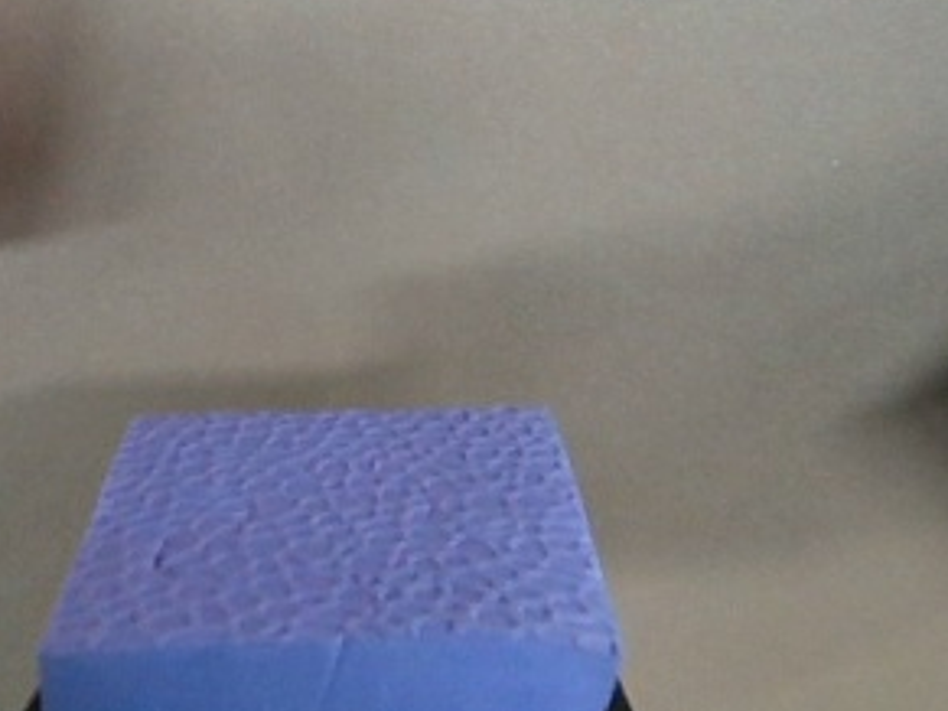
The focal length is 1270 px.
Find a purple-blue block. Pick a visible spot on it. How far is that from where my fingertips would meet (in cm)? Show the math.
Where the fingertips would meet: at (338, 676), depth ~ 16.4 cm
Purple-blue block: at (330, 644), depth ~ 12.0 cm
Ahead = object depth - fingertip depth = 12.0 - 16.4 = -4.4 cm
Right of the fingertips ~ 0.2 cm
Down from the fingertips ~ -1.9 cm
Total distance = sqrt(ahead**2 + right**2 + down**2) = sqrt((-4.4)**2 + 0.2**2 + (-1.9)**2) = 4.8 cm
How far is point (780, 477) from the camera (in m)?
0.243
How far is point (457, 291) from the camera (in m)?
0.232
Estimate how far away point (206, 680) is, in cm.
11.9
